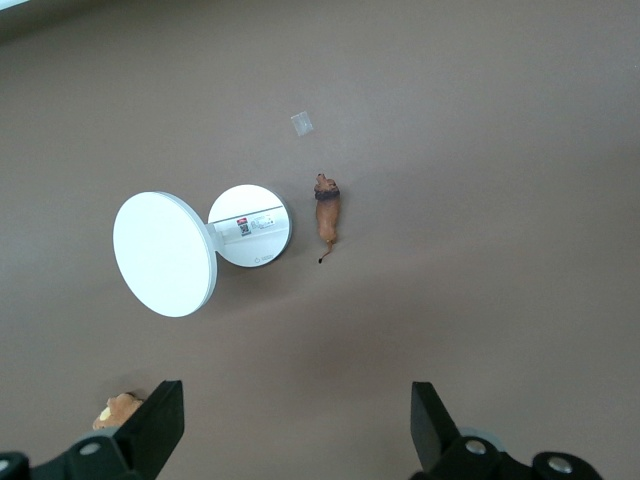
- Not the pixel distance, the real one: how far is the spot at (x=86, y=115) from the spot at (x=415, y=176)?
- Straight line: 19.5 inches.
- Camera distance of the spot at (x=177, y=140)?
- About 22.5 inches from the camera.
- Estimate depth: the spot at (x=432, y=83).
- Roughly 21.5 inches.
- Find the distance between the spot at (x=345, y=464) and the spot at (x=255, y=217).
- Roughly 16.5 inches.
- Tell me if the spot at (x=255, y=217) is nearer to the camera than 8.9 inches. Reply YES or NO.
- NO
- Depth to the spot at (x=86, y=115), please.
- The camera is 22.6 inches from the spot at (x=86, y=115).
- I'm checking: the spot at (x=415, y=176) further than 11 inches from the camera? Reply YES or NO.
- YES
